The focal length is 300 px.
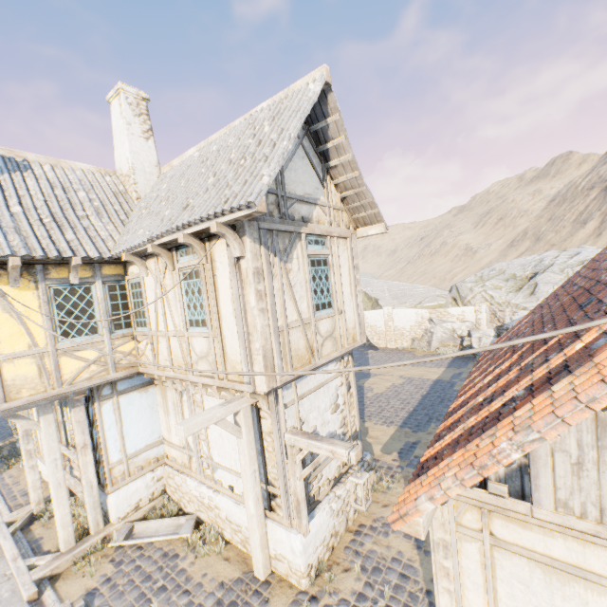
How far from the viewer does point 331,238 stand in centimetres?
733

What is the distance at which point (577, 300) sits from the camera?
5137 millimetres

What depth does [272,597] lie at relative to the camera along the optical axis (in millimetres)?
5754

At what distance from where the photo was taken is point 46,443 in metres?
6.91

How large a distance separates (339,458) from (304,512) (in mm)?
1780

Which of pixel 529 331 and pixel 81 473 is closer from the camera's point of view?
pixel 529 331

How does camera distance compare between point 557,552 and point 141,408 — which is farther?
point 141,408

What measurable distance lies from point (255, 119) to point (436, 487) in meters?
7.46

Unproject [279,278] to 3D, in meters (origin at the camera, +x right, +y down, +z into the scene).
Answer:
(-0.46, -0.47, 5.71)

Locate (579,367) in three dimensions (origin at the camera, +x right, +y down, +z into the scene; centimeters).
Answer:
(254, 59, 279)

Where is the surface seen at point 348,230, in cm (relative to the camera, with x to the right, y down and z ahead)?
(121, -195, 816)

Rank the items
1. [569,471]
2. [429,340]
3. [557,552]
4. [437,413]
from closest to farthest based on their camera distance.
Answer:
[569,471] → [557,552] → [437,413] → [429,340]

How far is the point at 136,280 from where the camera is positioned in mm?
7602

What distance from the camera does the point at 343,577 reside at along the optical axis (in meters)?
5.98

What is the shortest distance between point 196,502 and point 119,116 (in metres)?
11.3

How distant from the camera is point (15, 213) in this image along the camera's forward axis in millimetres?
6605

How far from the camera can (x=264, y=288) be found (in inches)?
214

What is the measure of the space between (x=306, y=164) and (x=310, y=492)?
7.22m

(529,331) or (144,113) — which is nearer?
(529,331)

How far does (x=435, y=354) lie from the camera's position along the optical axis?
2083 centimetres

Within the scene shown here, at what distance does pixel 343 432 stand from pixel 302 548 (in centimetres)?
259

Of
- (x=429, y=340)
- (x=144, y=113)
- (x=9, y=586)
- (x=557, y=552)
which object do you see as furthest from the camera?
(x=429, y=340)

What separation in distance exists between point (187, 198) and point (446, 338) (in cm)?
1983
